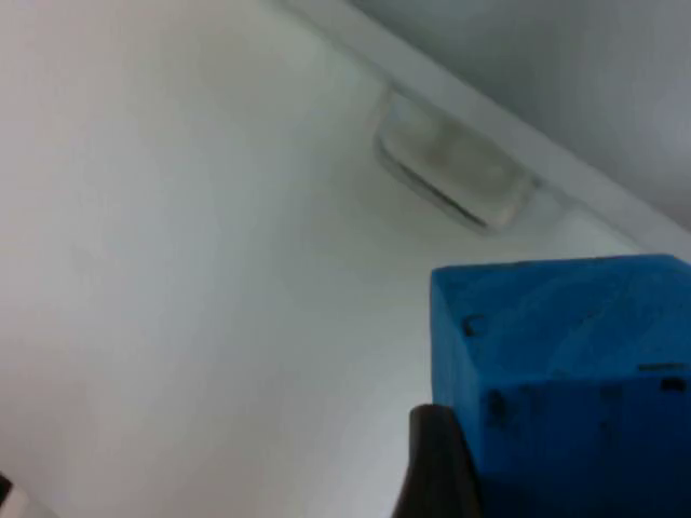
Operator: In this picture, how far from the camera is the drawer handle seen at (454, 173)? (in meters)
Robot: 0.291 m
Operator: What's the distance from my viewpoint to the spot at pixel (224, 232)? (in meters)
Robot: 0.304 m
Operator: Distance between the drawer handle seen at (454, 173) and the spot at pixel (192, 375) please
(in meters)
Robot: 0.151 m
